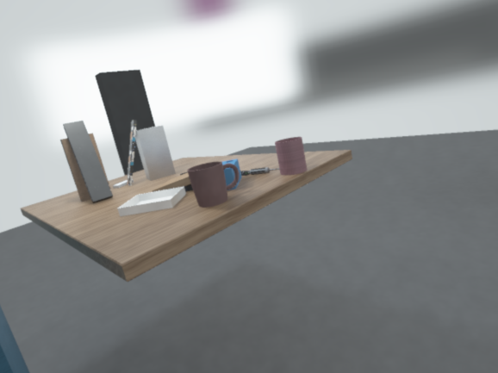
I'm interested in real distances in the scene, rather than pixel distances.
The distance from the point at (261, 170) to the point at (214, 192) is 23.3 centimetres.
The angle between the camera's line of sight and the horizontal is 14 degrees.
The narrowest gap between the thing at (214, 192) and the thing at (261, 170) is 14.3 centimetres.
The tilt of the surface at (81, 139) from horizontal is 67 degrees.
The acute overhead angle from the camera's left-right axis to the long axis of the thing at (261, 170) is 22 degrees.
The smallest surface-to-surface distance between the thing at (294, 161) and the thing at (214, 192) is 12.7 centimetres.
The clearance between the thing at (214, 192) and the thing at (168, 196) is 6.3 centimetres.
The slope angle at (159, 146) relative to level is 90 degrees.
